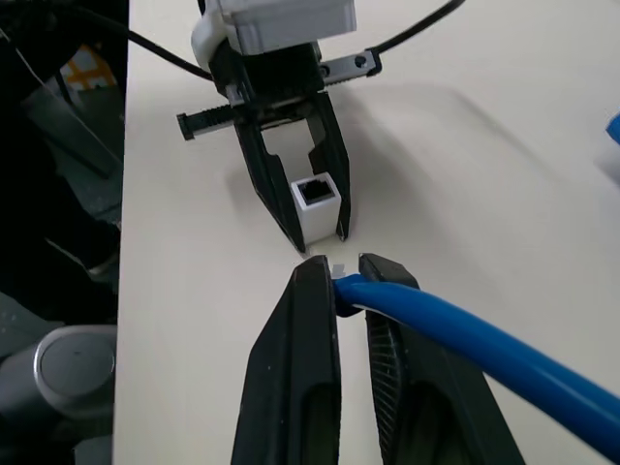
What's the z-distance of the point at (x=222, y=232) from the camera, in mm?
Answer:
~222 millimetres
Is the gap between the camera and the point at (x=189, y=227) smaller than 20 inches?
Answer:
yes
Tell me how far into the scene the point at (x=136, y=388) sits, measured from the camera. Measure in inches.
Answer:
~6.9 inches
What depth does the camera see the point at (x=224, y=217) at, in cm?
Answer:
~22.8 centimetres
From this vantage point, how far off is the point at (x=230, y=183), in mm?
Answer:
~245 millimetres
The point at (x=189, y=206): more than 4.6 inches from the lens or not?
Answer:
yes
